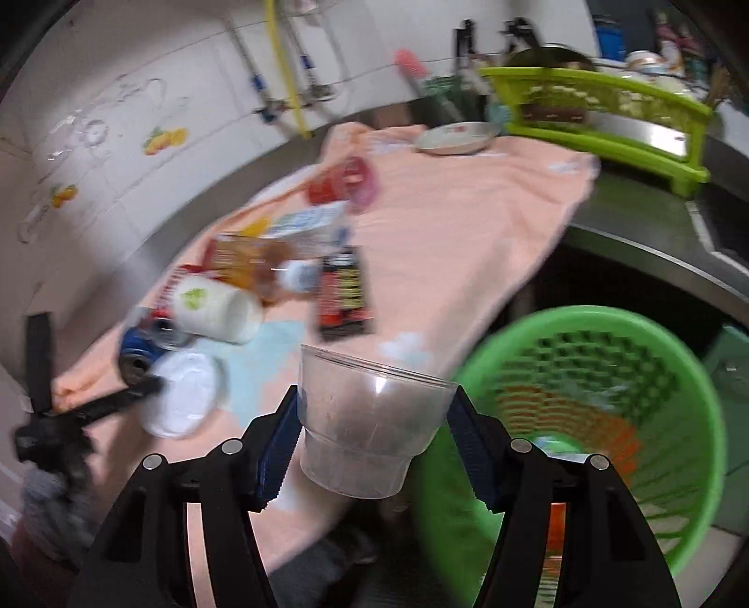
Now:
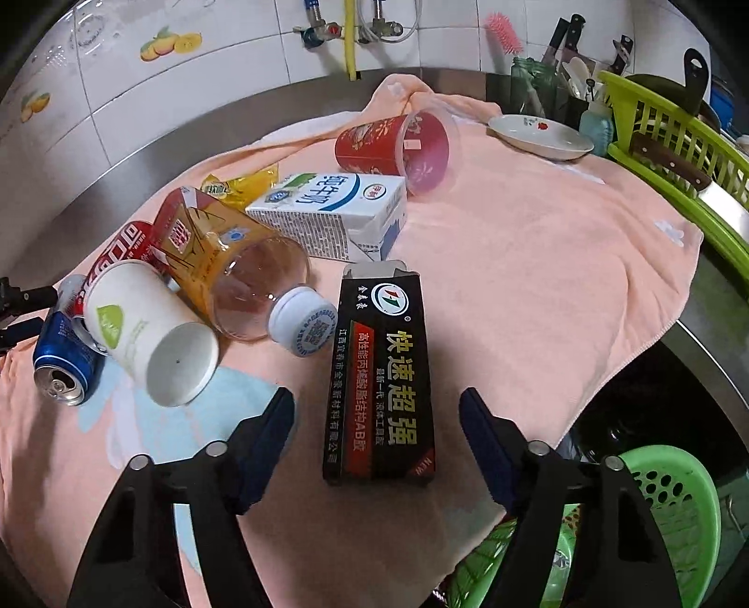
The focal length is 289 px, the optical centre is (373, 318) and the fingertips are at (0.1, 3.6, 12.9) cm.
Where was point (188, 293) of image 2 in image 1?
[236, 281]
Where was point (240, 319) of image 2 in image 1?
[268, 287]
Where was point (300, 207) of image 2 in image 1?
[289, 231]
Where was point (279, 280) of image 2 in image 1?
[283, 259]
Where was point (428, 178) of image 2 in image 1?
[369, 197]
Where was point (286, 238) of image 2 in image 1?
[284, 243]
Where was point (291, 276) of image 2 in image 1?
[289, 257]
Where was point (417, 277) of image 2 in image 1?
[360, 247]
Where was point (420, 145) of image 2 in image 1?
[362, 177]
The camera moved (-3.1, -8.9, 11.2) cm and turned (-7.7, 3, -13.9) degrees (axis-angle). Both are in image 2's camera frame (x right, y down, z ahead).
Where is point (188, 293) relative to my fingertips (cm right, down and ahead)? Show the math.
In image 1: (236, 281)
Lens distortion: too large to triangulate
Depth by eye ~ 13.5 cm
Right of the camera ~ -10.2 cm
Down from the camera ~ -1.4 cm
From the fingertips = (right, down, depth) - fingertips = (-10.2, -1.4, 13.5) - (0.1, 3.6, 12.9) = (-10.3, -5.0, 0.6) cm
Is that point where the fingertips would close? no
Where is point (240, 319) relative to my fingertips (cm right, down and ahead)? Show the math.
In image 1: (268, 287)
Lens distortion: small
Without the rotation = (268, 287) rotated by (7.7, -3, 13.9) degrees = (263, 218)
Parallax in y = 218 - 319 = -101 px
Pixels from centre = 218 - 318 = -100 px
Depth = (focal length * move down - pixels from centre * move ahead) / parallax = (289 * (-8.9) - (-100) * 11.2) / (-101) = (-2572.1 - (-1120)) / (-101) = -1452.1 / (-101) = 14.4 cm
Right of the camera ~ -7.2 cm
Down from the camera ~ 0.1 cm
From the fingertips = (right, down, depth) - fingertips = (-7.2, 0.1, 14.4) - (0.1, 3.6, 12.9) = (-7.3, -3.5, 1.5) cm
Is that point where the fingertips would close? no
